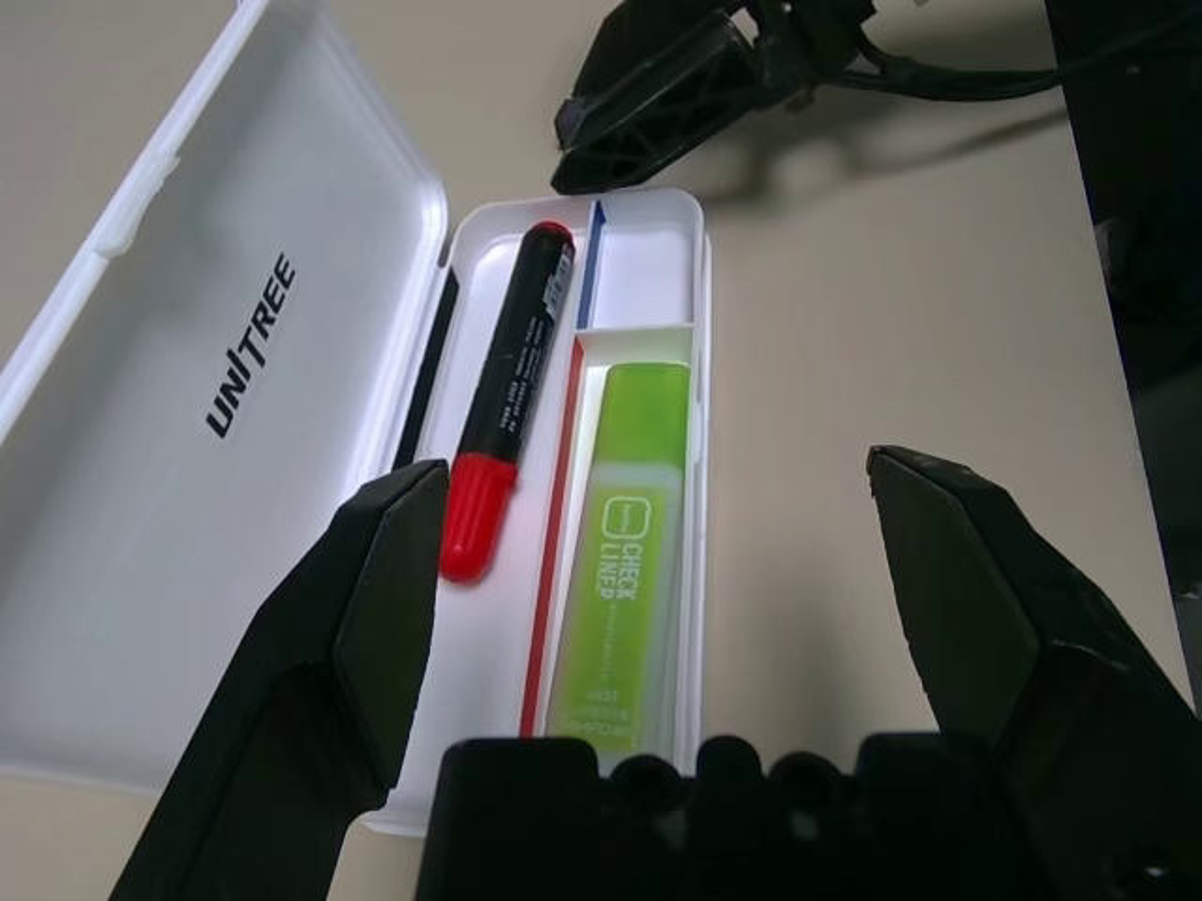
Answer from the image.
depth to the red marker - 212 mm.
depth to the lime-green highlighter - 165 mm.
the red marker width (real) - 17 mm.
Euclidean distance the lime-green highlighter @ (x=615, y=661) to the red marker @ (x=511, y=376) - 88 mm.
